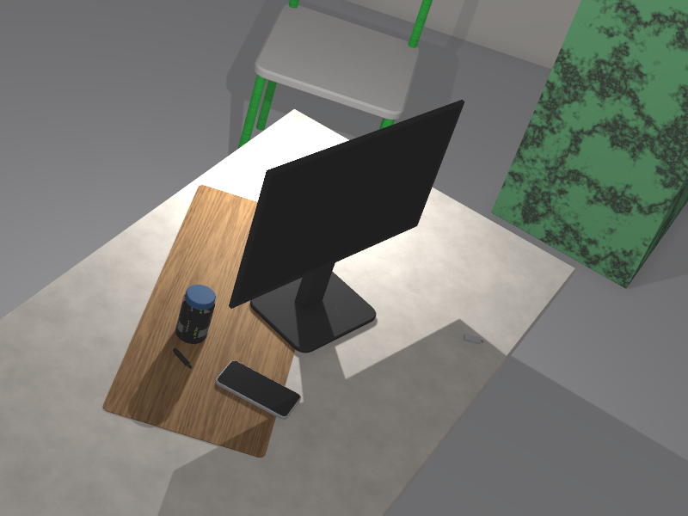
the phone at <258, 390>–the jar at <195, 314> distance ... 18 centimetres
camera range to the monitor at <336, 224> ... 245 centimetres
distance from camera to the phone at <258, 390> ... 240 centimetres
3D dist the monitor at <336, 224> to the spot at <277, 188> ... 25 centimetres
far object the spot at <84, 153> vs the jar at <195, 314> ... the spot at <84, 153>
